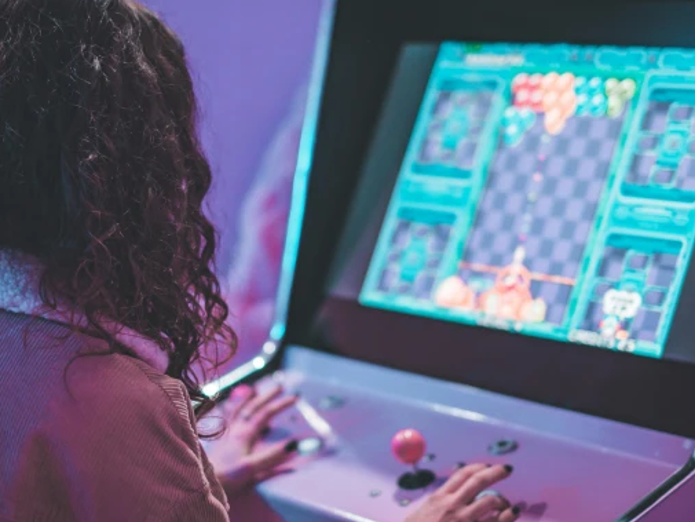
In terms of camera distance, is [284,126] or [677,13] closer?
[677,13]

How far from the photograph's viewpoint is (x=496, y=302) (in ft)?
5.01

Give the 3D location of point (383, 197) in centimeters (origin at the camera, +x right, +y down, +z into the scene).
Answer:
(6, -11, 168)

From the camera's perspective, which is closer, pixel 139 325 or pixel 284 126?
pixel 139 325

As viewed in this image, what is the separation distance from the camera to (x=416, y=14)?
1709 millimetres

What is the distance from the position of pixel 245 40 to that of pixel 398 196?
2.55 feet

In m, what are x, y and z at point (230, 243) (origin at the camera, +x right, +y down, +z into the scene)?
(-0.28, -0.04, 2.36)

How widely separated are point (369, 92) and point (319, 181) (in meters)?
0.18

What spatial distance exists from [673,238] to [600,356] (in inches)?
7.6

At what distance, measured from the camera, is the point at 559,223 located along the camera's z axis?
1.50m

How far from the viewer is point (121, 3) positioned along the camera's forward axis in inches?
39.8

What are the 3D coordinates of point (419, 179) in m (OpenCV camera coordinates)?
(0.12, -0.14, 1.65)

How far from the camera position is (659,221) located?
141cm

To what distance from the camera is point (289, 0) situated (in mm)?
2205

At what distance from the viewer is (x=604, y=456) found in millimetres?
1342

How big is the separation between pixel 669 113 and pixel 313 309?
0.66m

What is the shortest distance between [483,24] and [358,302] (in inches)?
20.1

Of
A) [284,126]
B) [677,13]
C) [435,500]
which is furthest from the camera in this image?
[284,126]

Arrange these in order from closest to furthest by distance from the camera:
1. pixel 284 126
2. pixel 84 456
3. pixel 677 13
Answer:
pixel 84 456 < pixel 677 13 < pixel 284 126

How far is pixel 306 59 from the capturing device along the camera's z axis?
7.34ft

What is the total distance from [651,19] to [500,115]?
0.89 ft

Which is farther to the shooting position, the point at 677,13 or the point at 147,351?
the point at 677,13

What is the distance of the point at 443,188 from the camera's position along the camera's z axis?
1.62m
